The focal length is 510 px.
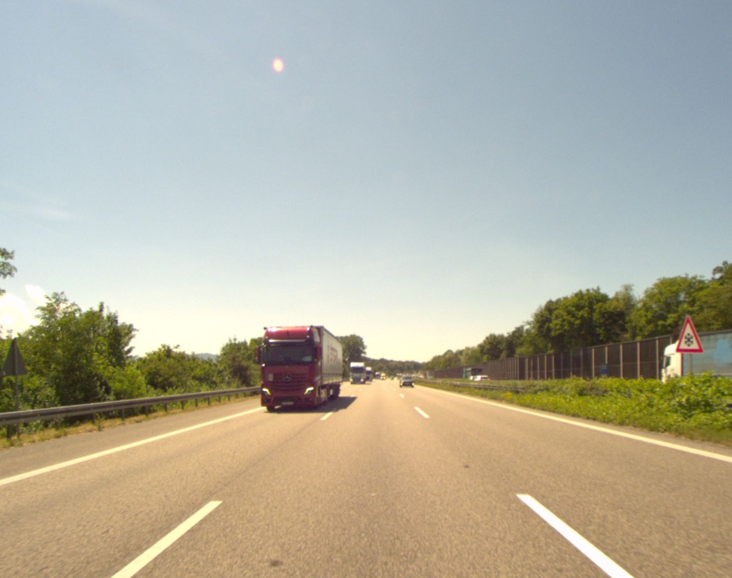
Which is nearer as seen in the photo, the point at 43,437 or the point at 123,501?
the point at 123,501

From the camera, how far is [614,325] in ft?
223

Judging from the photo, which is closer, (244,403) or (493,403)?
(493,403)

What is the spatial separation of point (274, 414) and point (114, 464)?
38.0ft

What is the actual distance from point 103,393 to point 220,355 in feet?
96.6

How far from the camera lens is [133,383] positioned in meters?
22.9

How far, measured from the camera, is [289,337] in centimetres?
2292

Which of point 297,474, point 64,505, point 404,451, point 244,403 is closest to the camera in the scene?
point 64,505

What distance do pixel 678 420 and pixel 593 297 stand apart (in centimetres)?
6716

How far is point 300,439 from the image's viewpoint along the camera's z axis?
12.9 meters

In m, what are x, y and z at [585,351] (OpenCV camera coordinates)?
(30.58, 9.02, 69.79)

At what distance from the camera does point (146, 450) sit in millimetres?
11608

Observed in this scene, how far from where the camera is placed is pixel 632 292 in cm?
6266

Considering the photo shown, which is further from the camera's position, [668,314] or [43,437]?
[668,314]

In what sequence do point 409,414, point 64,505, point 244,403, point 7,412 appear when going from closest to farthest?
1. point 64,505
2. point 7,412
3. point 409,414
4. point 244,403

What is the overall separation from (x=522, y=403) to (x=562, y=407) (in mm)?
4407

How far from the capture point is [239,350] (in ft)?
161

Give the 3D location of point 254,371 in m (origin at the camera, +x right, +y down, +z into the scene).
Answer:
(-11.05, 8.52, 51.00)

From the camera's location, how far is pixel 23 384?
1791 cm

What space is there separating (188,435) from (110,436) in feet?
8.28

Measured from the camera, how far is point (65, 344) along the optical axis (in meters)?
21.7

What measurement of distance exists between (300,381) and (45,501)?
15527 millimetres

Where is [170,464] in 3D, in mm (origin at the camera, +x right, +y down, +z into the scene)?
(-3809, 3449, 9655)
